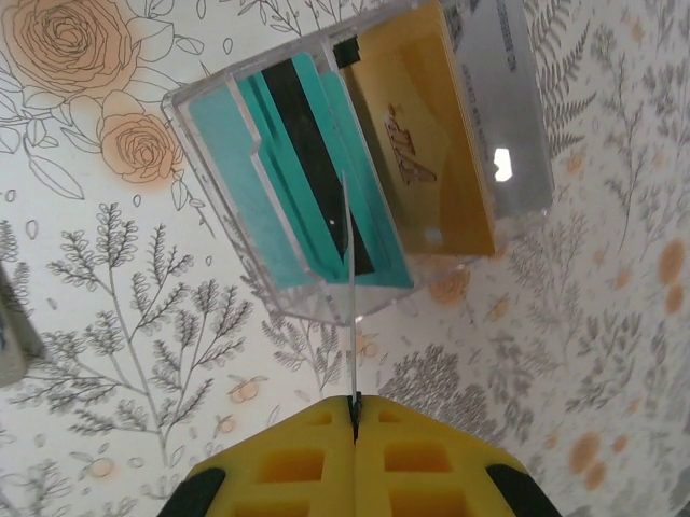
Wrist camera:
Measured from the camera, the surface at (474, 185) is 157 millimetres away.
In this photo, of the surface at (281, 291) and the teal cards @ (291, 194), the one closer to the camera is the teal cards @ (291, 194).
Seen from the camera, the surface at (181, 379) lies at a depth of 190 millimetres.
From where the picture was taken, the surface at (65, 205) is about 156 millimetres away.
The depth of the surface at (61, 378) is 168 millimetres.
